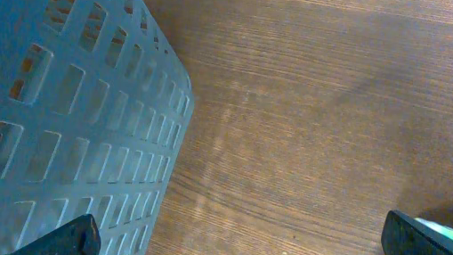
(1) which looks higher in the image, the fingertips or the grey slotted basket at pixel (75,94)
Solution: The grey slotted basket at pixel (75,94) is higher in the image.
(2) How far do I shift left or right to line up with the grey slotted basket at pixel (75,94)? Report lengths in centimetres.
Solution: Looks like 9.2 centimetres left.
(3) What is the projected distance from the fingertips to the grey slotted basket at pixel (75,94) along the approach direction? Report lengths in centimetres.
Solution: I'd say 7.8 centimetres.
